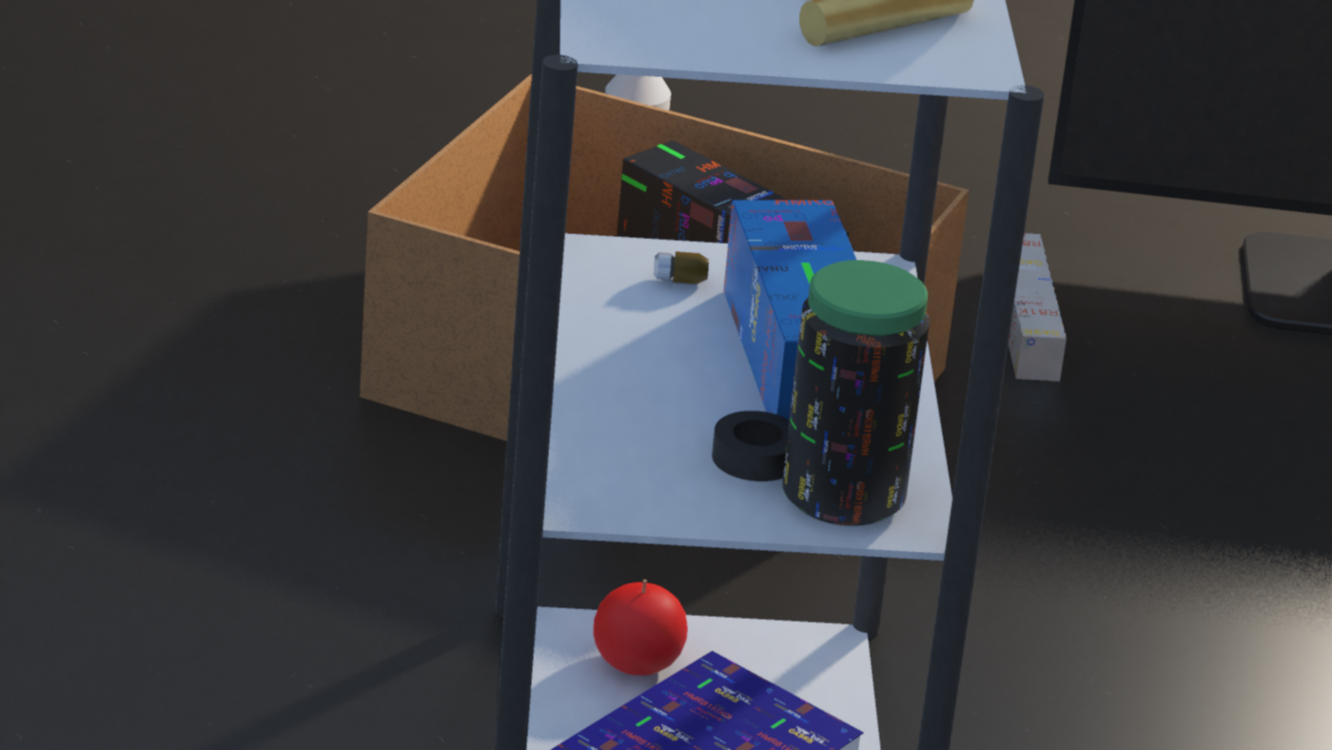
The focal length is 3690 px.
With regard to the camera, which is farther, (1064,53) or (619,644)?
(1064,53)

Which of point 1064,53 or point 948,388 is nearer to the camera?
point 948,388

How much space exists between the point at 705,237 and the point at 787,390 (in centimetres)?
65.9

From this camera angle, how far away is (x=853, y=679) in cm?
270.2

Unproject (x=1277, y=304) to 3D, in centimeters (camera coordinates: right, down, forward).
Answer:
(53.8, -6.2, 325.1)

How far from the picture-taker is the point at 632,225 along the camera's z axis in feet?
10.06

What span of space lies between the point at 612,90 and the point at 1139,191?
1.575ft

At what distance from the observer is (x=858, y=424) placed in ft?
7.37

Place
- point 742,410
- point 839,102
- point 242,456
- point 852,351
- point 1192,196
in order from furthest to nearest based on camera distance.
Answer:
1. point 839,102
2. point 1192,196
3. point 242,456
4. point 742,410
5. point 852,351

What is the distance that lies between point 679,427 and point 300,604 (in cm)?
47.7

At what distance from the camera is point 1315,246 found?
3353mm

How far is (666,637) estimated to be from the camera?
8.697 feet

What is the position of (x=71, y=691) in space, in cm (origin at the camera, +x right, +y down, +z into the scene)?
(-42.2, 22.4, 261.9)

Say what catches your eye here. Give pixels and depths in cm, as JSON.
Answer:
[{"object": "box", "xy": [1036, 318], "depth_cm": 312.3}, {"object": "jar", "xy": [856, 392], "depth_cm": 223.4}]

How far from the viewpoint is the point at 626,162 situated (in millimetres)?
3047

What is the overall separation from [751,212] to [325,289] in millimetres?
753

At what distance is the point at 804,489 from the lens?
2282 mm

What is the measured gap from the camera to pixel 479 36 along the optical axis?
362.4 cm
